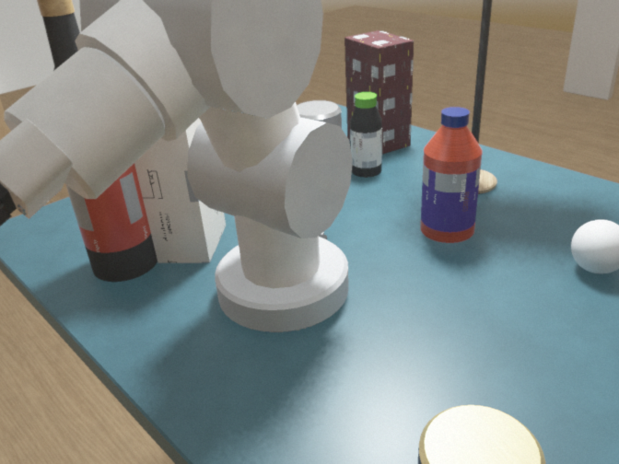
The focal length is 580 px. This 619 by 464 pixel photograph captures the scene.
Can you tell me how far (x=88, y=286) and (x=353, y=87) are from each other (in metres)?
0.503

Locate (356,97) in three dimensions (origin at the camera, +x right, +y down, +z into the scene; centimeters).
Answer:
(6.6, -18.8, 80.9)

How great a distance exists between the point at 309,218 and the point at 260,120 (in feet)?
0.338

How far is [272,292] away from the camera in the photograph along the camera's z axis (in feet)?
1.869

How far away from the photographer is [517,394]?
0.485 m

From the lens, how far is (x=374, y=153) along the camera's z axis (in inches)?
32.88

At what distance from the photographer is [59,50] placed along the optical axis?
0.551 meters

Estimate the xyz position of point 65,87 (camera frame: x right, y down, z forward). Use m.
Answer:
(-0.133, -0.079, 0.319)

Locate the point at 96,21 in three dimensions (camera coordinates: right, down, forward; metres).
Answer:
(-0.123, -0.122, 0.338)

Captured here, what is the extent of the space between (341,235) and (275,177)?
0.250 m

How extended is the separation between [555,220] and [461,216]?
0.137 metres

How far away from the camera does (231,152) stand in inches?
19.28

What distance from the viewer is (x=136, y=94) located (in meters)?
0.329

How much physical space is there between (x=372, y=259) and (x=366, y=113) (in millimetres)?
240

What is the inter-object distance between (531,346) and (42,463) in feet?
4.428

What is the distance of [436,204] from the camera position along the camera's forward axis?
670mm

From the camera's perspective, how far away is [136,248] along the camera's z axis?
2.143 ft

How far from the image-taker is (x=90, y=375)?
170.9cm
